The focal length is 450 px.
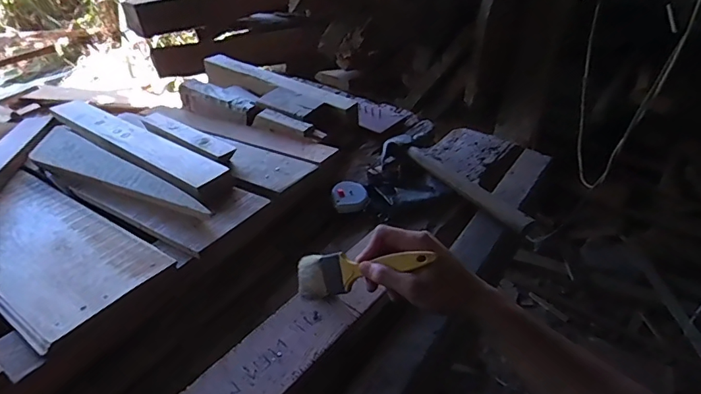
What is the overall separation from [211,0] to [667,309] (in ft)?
6.184

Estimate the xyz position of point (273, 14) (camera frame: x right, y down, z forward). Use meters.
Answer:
(-0.317, -0.748, 1.861)

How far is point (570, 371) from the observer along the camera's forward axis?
43.6 centimetres

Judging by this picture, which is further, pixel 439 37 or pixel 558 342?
pixel 439 37

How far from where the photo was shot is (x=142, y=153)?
0.698 m

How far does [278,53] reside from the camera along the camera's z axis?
2000 mm

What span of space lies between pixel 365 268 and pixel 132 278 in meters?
0.259

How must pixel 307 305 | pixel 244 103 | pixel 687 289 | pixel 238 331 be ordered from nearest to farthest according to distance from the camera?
pixel 307 305
pixel 238 331
pixel 244 103
pixel 687 289

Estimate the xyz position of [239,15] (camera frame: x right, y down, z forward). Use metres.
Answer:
(-0.451, -0.737, 1.846)

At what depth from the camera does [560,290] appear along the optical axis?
1416 millimetres

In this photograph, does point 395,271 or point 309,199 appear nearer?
point 395,271

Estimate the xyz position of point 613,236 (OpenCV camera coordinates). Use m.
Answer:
(0.880, 0.131, 1.521)

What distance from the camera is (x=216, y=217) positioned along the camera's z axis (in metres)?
0.599

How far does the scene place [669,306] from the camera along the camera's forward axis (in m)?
1.324

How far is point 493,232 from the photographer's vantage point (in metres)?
0.634

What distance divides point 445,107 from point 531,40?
35.4 cm

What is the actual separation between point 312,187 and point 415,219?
0.160 metres

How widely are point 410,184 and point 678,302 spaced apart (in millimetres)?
1119

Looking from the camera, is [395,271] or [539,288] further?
[539,288]

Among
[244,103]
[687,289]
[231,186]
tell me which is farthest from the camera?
[687,289]

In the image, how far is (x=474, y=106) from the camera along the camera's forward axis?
62.01 inches

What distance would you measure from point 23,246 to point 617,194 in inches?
65.34

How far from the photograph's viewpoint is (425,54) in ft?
4.949
